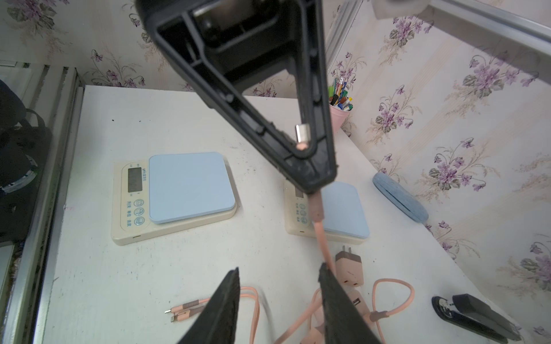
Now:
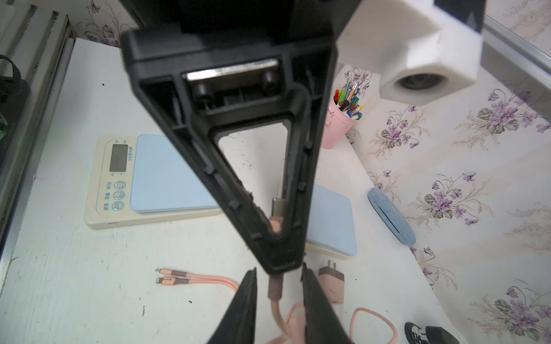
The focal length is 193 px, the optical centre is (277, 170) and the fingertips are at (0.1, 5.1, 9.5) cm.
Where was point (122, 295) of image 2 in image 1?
[153, 300]
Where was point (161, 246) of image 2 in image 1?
[182, 252]
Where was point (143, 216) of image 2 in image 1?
[163, 227]
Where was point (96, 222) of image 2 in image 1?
[122, 238]
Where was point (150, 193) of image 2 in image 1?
[166, 205]
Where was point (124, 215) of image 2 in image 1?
[145, 228]
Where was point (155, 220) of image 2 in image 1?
[174, 230]
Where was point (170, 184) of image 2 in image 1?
[183, 194]
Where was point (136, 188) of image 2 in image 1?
[153, 202]
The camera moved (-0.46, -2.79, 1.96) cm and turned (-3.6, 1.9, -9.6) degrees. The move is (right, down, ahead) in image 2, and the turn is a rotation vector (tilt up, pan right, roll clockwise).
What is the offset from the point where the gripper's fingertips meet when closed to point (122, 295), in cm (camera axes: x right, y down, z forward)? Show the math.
Same point in image 1: (153, 300)
Lens distortion: small
With the camera's turn undone = (153, 300) rotated by (3.6, -1.9, 9.6) degrees = (130, 264)
Disparity in y = 264 − 295 = -31 px
Pixels from centre = 264 − 170 = 94 px
Depth = (focal length × move down − pixels from centre × move ahead) ÷ disparity = (193 × (-2.79) − 94 × 1.96) ÷ (-31) = (-538.47 − 184.24) ÷ (-31) = -722.71 ÷ (-31) = 23.3 cm
Right of the camera ≈ -18.8 cm
Down from the camera ≈ 14.1 cm
From the fingertips = (right, down, depth) − fingertips = (-18.8, 14.1, 23.3) − (0.1, 5.1, 9.5) = (-18.9, 9.0, 13.8) cm
Between the fingers? no
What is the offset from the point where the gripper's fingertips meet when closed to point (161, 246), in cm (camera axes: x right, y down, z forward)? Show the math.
Same point in image 1: (182, 252)
Lens distortion: small
With the camera's turn undone = (182, 252) rotated by (3.6, -1.9, 9.6) degrees = (165, 222)
Disparity in y = 222 − 246 = -24 px
Pixels from centre = 222 − 170 = 52 px
Depth = (focal length × move down − pixels from centre × move ahead) ÷ disparity = (193 × (-2.79) − 52 × 1.96) ÷ (-24) = (-538.47 − 101.92) ÷ (-24) = -640.39 ÷ (-24) = 26.7 cm
Right of the camera ≈ -16.1 cm
Down from the camera ≈ 9.7 cm
From the fingertips = (right, down, depth) − fingertips = (-16.1, 9.7, 26.7) − (0.1, 5.1, 9.5) = (-16.2, 4.6, 17.2) cm
Between the fingers? no
